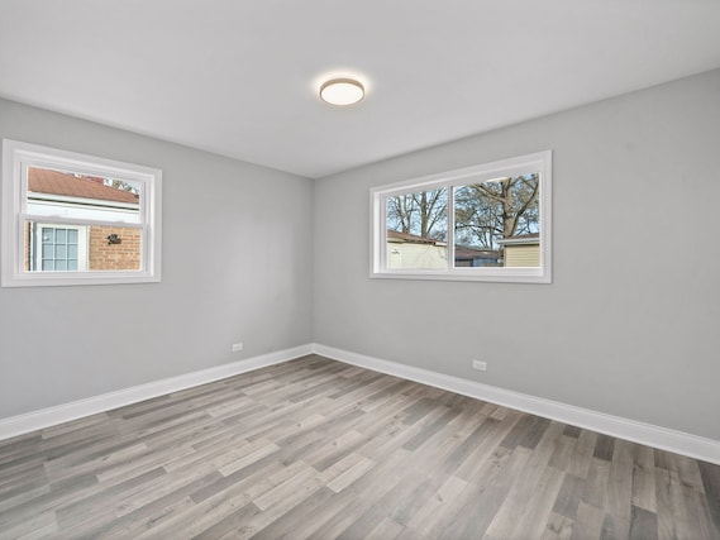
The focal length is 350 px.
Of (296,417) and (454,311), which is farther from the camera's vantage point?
(454,311)

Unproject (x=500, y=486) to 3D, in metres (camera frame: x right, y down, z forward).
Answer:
(0.83, 1.29, 2.08)

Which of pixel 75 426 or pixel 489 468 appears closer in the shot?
pixel 489 468

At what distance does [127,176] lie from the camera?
328cm

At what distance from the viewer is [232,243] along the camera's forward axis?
405 cm

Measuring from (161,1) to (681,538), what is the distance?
365 cm

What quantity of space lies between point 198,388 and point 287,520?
2236mm

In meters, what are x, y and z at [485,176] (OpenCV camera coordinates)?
(1.22, -0.91, 3.41)

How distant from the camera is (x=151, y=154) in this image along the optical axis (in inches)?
133

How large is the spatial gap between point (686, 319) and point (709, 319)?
4.3 inches

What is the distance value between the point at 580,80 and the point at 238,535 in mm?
3437

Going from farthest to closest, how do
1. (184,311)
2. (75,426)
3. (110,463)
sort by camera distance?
1. (184,311)
2. (75,426)
3. (110,463)

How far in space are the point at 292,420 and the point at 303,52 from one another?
2.71 meters

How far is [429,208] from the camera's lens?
3.94 metres

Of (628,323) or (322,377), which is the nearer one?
(628,323)

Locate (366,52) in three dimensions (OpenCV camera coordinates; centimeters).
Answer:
(4, -133, 212)

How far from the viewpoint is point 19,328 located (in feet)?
8.71

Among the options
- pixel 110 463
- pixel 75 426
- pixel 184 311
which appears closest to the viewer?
pixel 110 463

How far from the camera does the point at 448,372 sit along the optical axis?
11.9 feet

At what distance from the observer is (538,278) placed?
3.03 meters

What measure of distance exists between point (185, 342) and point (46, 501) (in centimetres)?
182

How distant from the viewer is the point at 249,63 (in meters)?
2.23

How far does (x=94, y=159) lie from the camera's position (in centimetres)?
302
